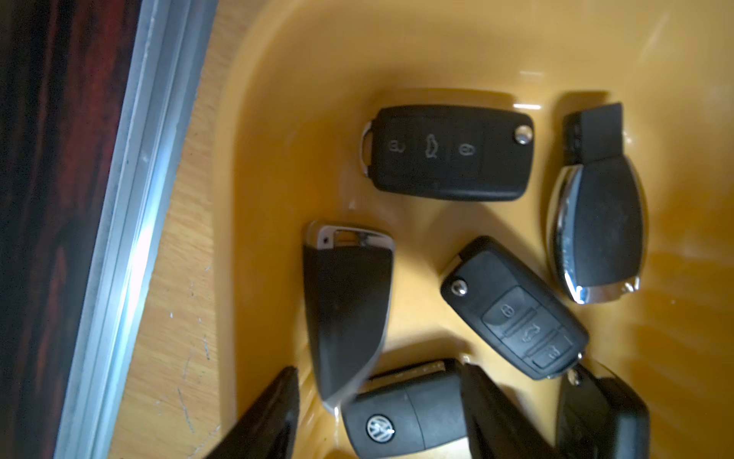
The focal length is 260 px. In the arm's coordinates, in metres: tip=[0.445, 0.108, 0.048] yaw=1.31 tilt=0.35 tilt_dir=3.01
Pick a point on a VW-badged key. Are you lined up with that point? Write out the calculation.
VW-badged key: pixel (405, 421)
Where the gripper would land: (378, 347)
Offset right in the picture ~ 0.013 m
Offset up in the picture ~ -0.036 m
Picture right, in the arm's axes = (cos(yaw), sin(yaw)) = (cos(1.31), sin(1.31)) = (0.258, 0.966)
Picture up, in the arm's axes = (-sin(yaw), cos(yaw)) = (-0.966, 0.258)
Move = offset right * picture right + offset up * picture up = 0.013 * (0.258, 0.966) + (-0.036) * (-0.966, 0.258) = (0.038, 0.003) m
Target = tip + move = (0.445, 0.108) + (0.038, 0.003) = (0.483, 0.111) m
Length of the move = sqrt(0.038**2 + 0.003**2) = 0.038 m
Lined up (within 0.02 m)? 0.038 >= 0.02, so no
